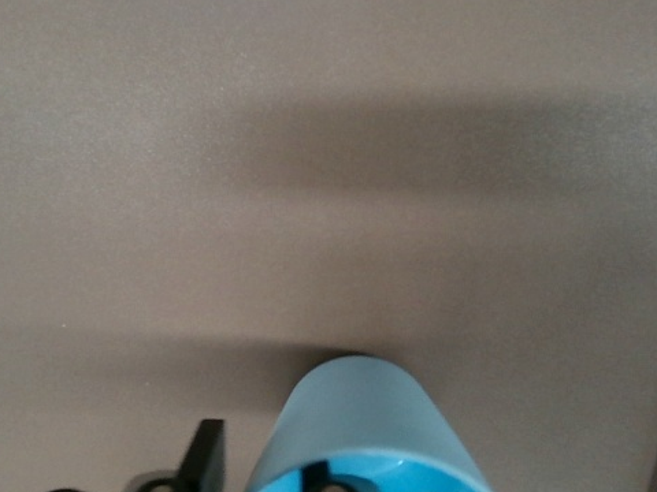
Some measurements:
Looking at this photo, is the blue cup at pixel x=356, y=403 farther from the camera than the spot at x=371, y=320? Reply YES or NO.
Answer:
NO
Can you measure the spot at x=193, y=211 to the blue cup at pixel x=356, y=403 (centimetres)? Just the number.
Answer:
8.9
What's the distance from my viewpoint to the spot at x=576, y=424 (centimetres)? Just the number.
Answer:
20.8
Please determine how far apart the spot at x=649, y=152 and the spot at x=576, y=424 are. In centimetres, please. Just the number.
Answer:
10.4
Along the viewing direction, how far away is the spot at x=431, y=360 (centimetres)? Just the number.
Answer:
20.2
What's the distance from my viewpoint to the spot at x=649, y=152 (centimetres)? Just the number.
Answer:
19.0
